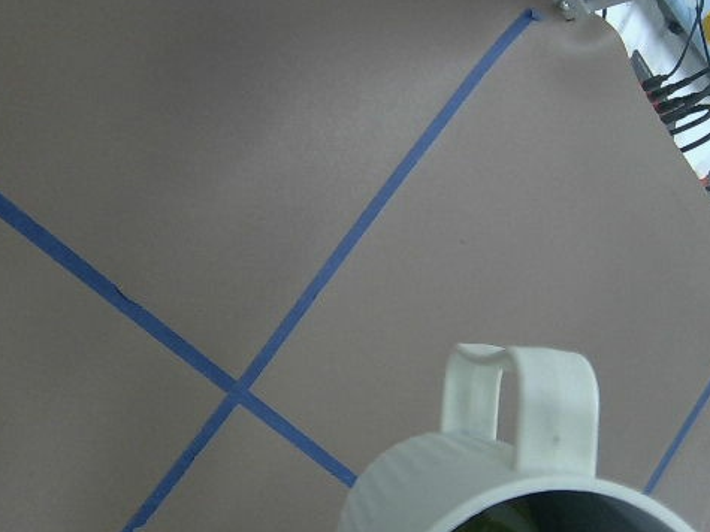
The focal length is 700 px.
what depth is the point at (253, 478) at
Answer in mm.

450

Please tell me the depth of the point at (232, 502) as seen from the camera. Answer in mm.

443

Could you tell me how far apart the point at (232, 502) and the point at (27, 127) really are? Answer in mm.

259

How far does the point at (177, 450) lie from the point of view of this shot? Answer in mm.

421

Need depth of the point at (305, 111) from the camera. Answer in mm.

447

